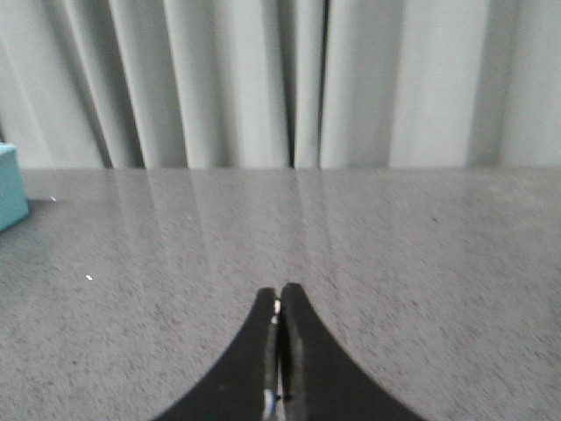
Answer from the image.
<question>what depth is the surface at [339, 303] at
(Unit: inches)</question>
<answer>15.8in.</answer>
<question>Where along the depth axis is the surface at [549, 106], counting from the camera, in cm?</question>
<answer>Roughly 65.4cm.</answer>
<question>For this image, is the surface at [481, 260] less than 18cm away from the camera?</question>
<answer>no</answer>
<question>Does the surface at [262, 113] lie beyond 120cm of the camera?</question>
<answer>no</answer>
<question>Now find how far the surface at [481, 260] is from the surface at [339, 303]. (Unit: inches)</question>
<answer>6.5in or so.</answer>
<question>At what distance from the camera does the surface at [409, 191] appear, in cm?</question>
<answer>Estimated at 62.4cm.</answer>
